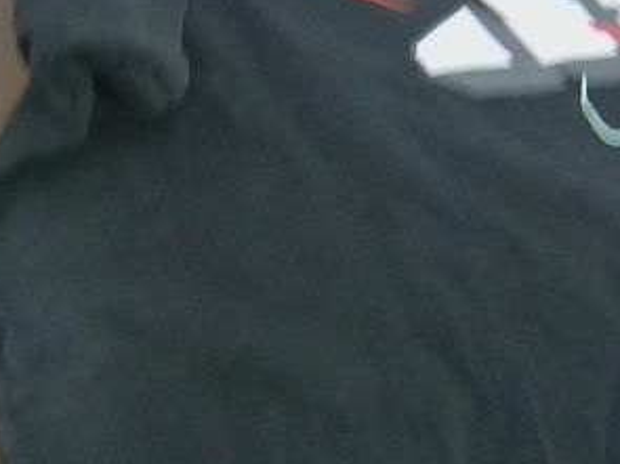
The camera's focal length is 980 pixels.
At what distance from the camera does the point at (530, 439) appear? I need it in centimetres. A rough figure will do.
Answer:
33 centimeters
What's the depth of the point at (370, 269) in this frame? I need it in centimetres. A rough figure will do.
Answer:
34 centimeters
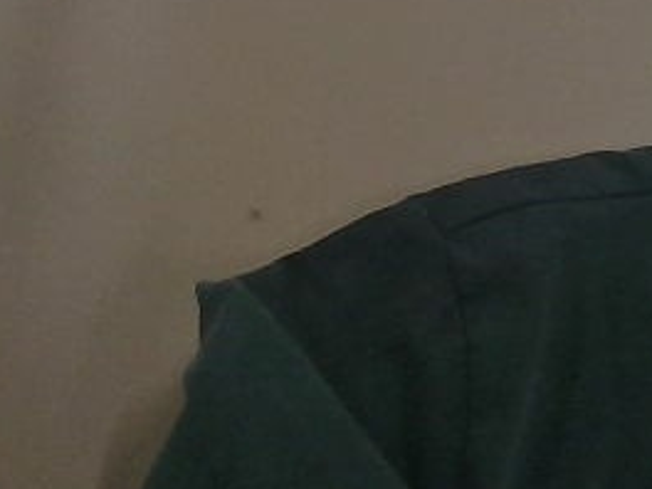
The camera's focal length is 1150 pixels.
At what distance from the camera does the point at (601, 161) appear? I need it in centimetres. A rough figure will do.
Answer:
31 centimeters
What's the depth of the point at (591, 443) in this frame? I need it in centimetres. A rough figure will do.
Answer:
27 centimeters
